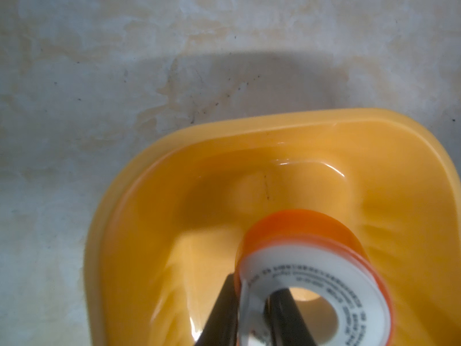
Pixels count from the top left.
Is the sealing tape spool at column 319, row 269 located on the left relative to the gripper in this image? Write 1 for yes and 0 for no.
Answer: 0
